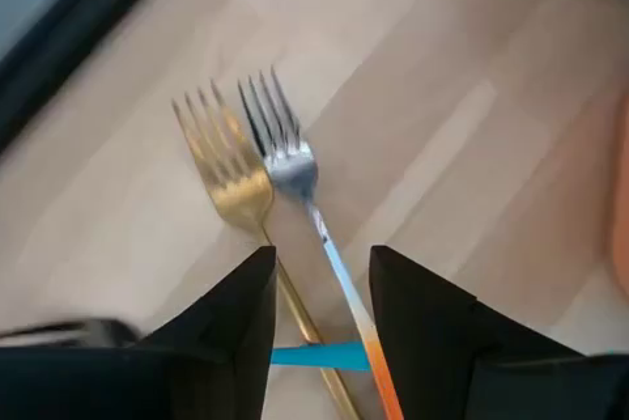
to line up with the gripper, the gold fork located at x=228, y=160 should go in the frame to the right.
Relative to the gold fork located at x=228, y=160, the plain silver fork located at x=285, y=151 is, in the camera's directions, 0.026 meters right, 0.004 meters up and 0.003 meters forward.
